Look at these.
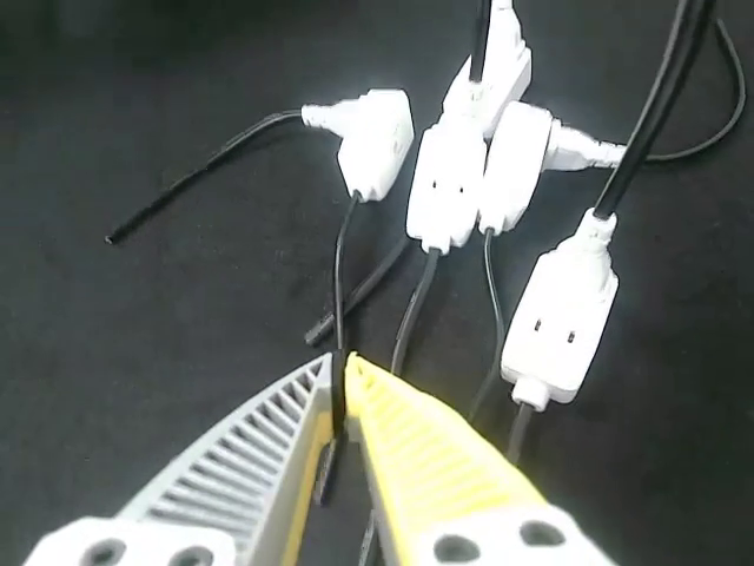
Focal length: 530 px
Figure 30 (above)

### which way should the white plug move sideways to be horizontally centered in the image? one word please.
left

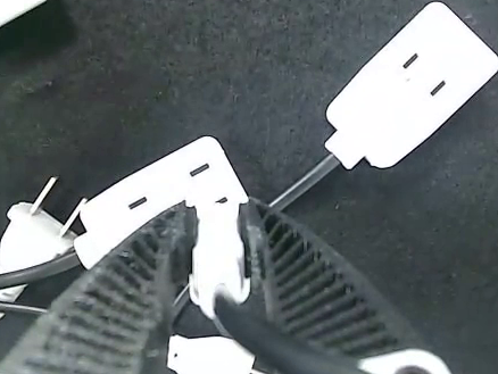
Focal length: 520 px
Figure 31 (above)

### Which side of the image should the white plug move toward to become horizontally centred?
left

